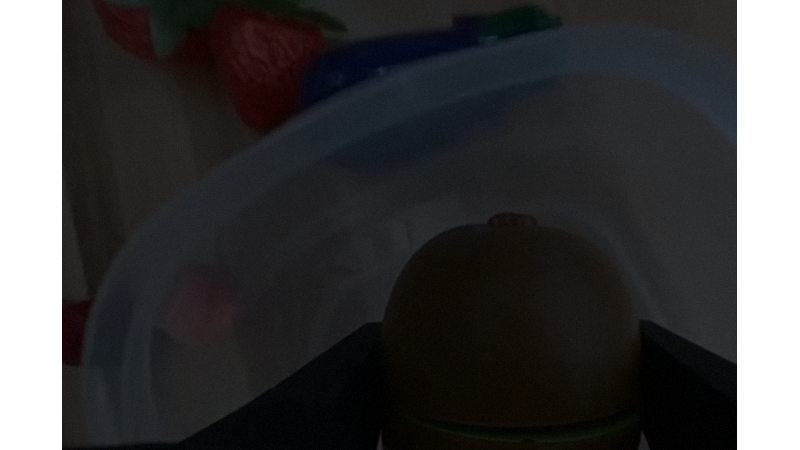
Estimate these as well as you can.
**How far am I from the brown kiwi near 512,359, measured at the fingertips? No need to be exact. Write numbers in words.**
three centimetres

